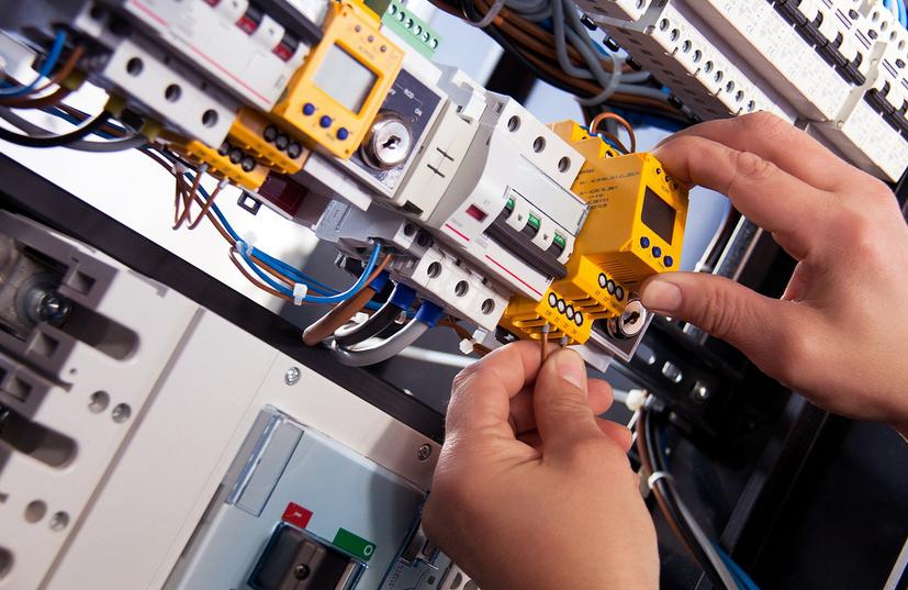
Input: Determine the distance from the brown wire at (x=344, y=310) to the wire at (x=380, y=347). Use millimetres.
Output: About 32 mm, straight-line.
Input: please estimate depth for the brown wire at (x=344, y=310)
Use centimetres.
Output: Looks like 61.8 cm.
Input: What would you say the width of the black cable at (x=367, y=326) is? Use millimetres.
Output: Probably around 8 mm.
